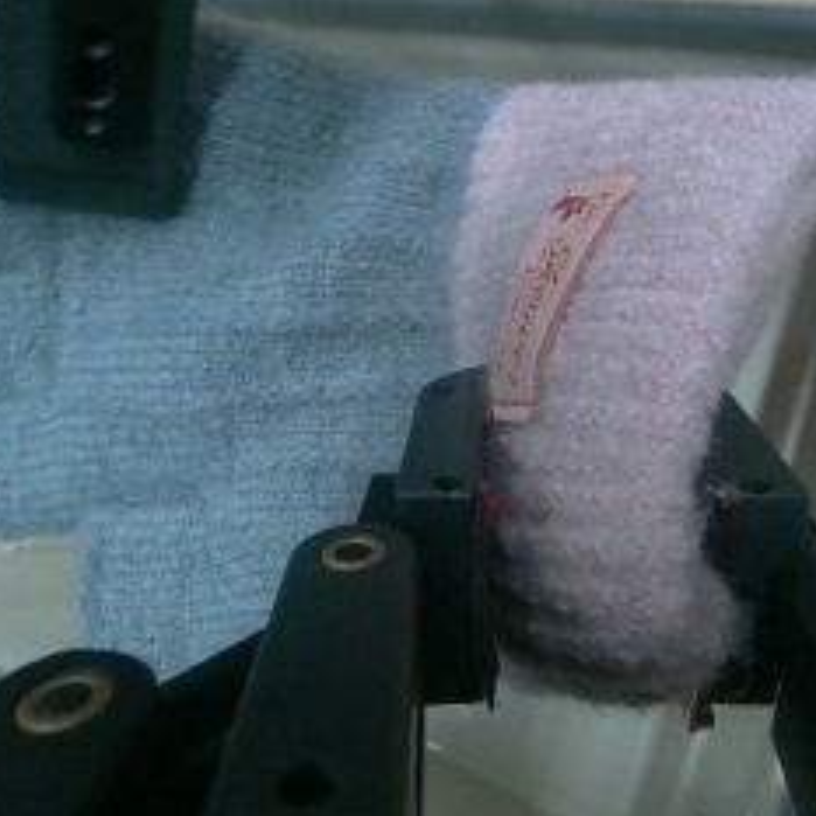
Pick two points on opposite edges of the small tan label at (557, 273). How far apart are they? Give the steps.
True size ≈ 3.5 cm
Edges: (495, 416), (600, 175)
Size in the image = √((600 − 495)² + (416 − 175)²) = 263 px
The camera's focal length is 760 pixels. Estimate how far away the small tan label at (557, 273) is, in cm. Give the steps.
Distance from the camera = focal length × true size / size in the image = 760 × 3.5 / 263 = 10.1 cm
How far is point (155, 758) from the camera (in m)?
0.06
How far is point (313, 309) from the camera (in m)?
0.13
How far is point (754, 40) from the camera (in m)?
0.15
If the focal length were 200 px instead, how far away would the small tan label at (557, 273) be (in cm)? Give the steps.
Distance from the camera = focal length × true size / size in the image = 200 × 3.5 / 263 = 2.7 cm
